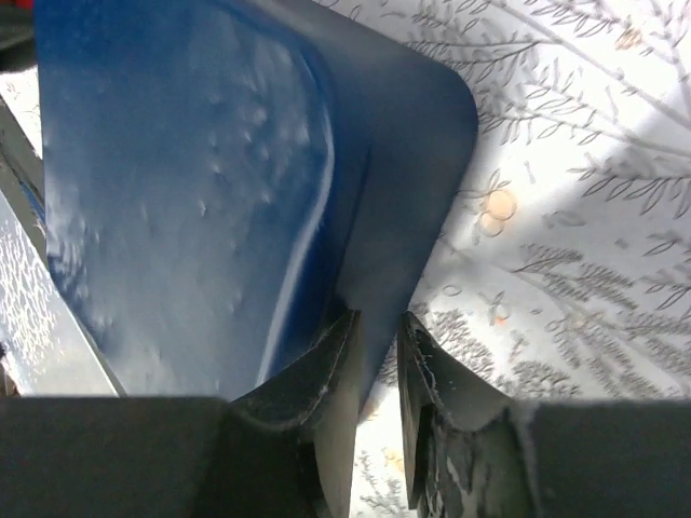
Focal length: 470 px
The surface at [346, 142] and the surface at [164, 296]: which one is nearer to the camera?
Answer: the surface at [346, 142]
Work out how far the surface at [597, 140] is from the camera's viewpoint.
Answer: 12.3 cm
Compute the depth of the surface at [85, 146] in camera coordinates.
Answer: 20.3 cm
